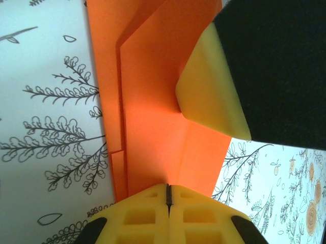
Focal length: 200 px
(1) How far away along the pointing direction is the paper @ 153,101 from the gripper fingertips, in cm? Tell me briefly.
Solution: 1.6 centimetres along the approach axis.
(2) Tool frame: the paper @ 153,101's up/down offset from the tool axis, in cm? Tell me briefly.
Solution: Go 4.1 centimetres up.
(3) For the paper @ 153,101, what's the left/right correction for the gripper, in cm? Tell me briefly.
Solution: About 0.7 centimetres to the left.
